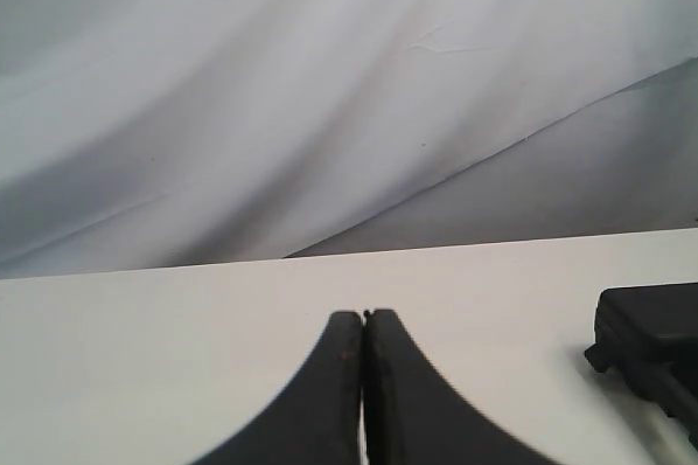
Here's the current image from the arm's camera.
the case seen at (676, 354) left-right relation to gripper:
right
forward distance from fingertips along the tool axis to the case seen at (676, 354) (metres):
0.258
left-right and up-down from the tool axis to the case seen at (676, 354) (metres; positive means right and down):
[0.228, 0.165]
